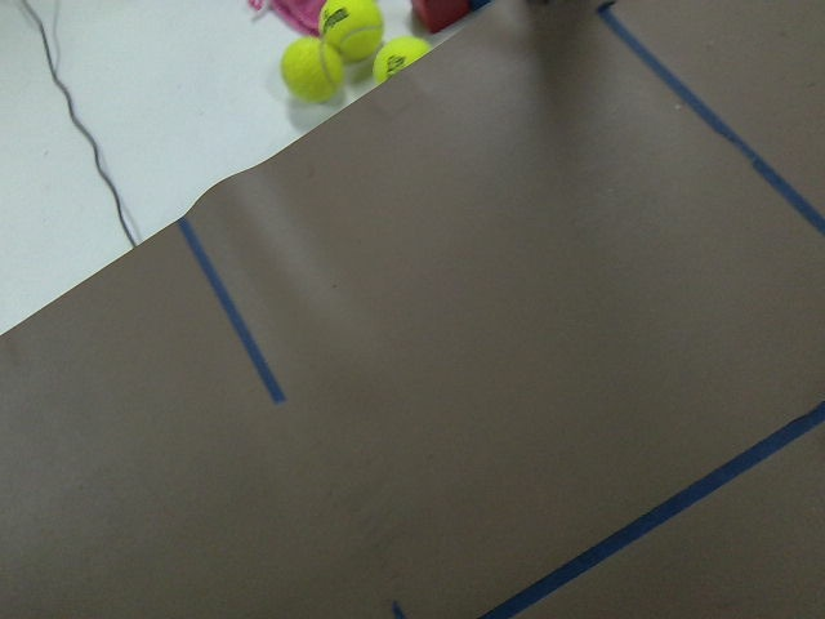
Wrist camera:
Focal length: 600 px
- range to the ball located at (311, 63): 60.8 centimeters
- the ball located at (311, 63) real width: 6.3 centimeters
